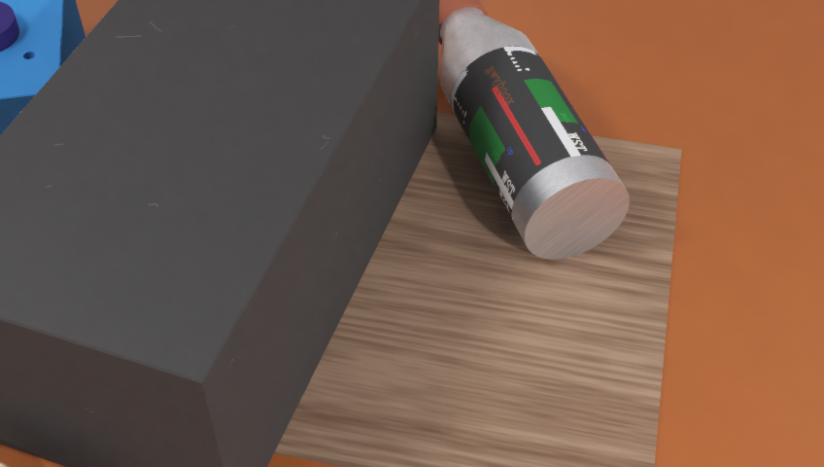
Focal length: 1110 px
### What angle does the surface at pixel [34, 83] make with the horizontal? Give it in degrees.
0

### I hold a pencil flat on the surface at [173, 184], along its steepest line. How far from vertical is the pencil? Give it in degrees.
90

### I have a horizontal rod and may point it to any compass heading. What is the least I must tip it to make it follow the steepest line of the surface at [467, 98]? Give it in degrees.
63

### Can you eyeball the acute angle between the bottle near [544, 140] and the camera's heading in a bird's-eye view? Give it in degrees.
19

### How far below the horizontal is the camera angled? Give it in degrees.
49

